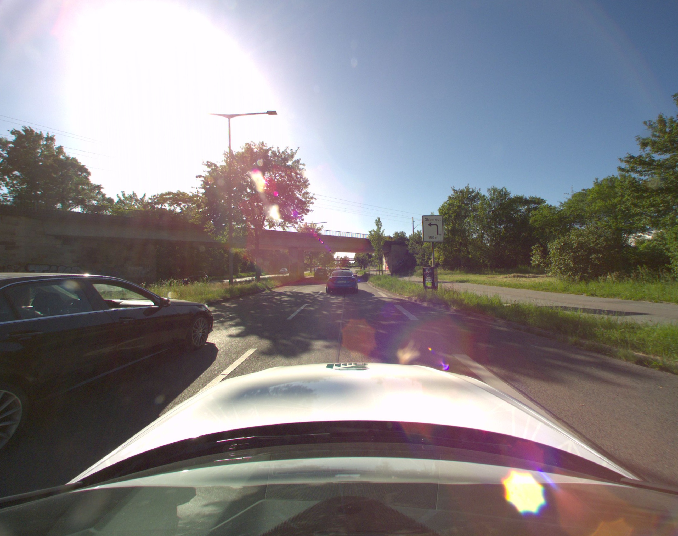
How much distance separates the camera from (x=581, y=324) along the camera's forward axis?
5.26 meters

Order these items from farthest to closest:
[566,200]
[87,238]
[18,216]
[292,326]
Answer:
[566,200], [87,238], [18,216], [292,326]

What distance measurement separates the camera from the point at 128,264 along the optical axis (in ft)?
90.3

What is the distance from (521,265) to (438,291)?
25.7 m

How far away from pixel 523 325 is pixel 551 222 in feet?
127

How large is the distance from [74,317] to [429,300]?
32.9 feet

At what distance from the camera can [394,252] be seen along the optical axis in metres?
47.9

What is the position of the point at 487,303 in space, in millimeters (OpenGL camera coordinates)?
(4784, -1211, -8413)

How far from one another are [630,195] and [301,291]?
1753cm

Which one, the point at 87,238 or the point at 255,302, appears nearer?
the point at 255,302

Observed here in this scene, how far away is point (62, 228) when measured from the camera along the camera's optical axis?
20.7 m

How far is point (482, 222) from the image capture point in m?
35.5

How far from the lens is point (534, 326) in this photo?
6.02m

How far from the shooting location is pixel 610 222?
32183mm

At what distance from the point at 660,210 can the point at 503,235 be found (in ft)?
95.4

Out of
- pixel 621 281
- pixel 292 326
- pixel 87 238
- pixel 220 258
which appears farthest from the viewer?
pixel 220 258

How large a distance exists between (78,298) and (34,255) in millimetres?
26409

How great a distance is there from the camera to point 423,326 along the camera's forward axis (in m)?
6.66

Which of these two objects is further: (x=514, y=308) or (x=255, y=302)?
(x=255, y=302)

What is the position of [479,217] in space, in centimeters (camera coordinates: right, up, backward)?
(2083, 749, -3888)

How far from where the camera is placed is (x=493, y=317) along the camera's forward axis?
7.11 metres

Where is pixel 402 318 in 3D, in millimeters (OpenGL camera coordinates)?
(1761, -1546, -7587)

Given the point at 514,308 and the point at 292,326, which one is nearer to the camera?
the point at 292,326
